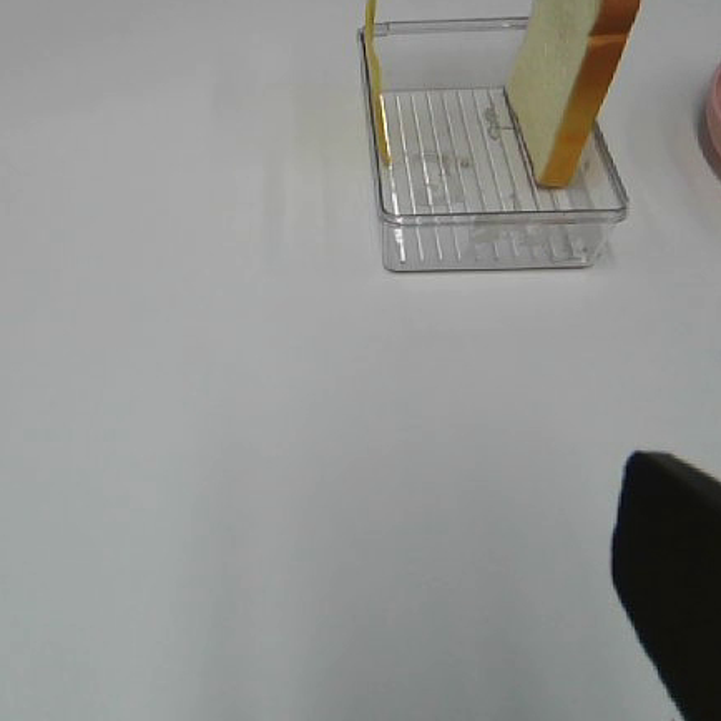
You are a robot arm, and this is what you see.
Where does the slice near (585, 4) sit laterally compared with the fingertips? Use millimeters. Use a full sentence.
With respect to the gripper tips, the lateral displacement of the slice near (585, 4) is 168 millimeters to the right.
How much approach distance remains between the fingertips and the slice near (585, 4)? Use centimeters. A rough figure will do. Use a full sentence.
Looking down the gripper's axis, the fingertips are behind the slice near (585, 4) by 37 centimeters.
